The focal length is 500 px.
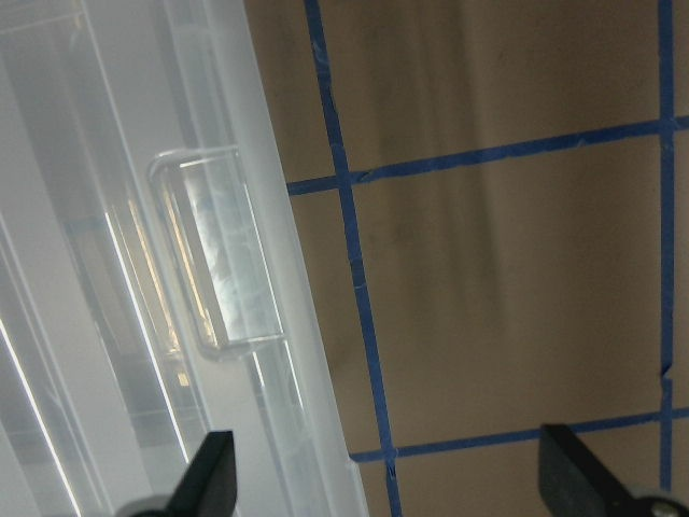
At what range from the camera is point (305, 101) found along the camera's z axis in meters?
0.357

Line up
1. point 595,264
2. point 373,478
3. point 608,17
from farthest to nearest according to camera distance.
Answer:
point 373,478
point 595,264
point 608,17

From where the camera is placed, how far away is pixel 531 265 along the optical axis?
38.7 centimetres

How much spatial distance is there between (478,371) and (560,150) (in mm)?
184

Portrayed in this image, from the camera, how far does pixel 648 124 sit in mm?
357

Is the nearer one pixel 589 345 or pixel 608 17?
pixel 608 17

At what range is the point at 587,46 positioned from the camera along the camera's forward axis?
0.345 meters

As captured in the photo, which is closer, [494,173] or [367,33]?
[367,33]

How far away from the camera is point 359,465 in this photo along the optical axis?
0.437 m

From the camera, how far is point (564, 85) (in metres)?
0.352

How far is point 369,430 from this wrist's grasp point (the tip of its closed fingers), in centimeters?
28.2

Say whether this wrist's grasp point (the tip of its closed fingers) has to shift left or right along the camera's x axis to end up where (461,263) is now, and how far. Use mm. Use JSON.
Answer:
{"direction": "right", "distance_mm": 77}

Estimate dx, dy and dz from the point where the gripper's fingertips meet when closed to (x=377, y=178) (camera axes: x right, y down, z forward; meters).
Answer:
(0.011, -0.117, 0.211)

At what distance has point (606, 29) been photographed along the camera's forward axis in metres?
0.341

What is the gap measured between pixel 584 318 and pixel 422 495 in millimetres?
209

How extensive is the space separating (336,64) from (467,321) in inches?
8.62

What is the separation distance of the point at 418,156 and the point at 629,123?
0.152m

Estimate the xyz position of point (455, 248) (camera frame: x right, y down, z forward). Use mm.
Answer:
(84, -8, 384)

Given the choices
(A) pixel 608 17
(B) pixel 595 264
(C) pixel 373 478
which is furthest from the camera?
(C) pixel 373 478

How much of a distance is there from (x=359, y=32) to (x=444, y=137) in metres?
0.093

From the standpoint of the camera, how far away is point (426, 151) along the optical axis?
1.198ft

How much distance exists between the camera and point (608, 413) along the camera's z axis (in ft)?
1.375

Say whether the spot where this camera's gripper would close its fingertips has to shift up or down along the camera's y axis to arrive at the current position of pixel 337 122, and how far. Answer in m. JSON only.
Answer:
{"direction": "up", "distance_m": 0.156}

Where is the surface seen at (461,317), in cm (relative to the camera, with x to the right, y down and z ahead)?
(9.1, 4.7, 39.9)

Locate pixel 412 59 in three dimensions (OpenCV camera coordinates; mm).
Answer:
(46, -139, 349)

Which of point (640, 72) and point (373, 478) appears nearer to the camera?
point (640, 72)

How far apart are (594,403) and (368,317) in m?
0.204
